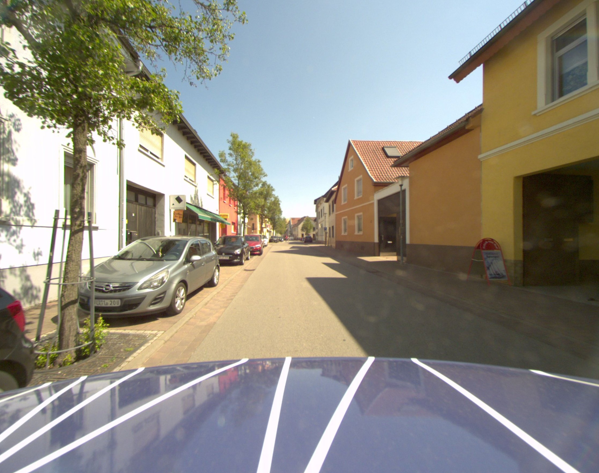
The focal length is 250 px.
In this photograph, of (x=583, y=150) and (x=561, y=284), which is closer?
(x=583, y=150)

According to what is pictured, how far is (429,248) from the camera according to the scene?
1130cm

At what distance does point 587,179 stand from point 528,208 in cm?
229

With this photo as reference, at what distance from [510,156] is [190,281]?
9542 millimetres

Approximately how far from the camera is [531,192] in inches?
297

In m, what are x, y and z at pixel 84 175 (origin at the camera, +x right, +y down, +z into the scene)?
(-5.92, -1.66, 6.45)

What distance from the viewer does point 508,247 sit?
7.68 m

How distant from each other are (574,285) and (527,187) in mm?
3321

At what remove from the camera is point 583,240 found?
27.3ft

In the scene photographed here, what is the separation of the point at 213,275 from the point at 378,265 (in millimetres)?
9242

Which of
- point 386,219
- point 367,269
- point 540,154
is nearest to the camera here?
point 540,154

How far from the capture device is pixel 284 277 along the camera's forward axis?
30.0 ft

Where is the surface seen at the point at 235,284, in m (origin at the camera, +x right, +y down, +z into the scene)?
(-2.22, 1.65, 8.27)

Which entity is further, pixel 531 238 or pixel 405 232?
pixel 405 232

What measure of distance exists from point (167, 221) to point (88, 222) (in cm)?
461

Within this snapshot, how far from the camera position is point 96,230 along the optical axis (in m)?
6.59

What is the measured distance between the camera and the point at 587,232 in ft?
27.3

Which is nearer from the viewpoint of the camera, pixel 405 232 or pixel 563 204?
pixel 563 204

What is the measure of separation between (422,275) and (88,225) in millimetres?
11270

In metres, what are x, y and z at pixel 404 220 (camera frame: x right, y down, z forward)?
(5.78, -0.87, 13.92)

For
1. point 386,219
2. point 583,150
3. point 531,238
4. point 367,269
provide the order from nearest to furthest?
point 583,150
point 531,238
point 367,269
point 386,219

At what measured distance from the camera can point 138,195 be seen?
31.5 feet

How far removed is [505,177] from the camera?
25.5 feet
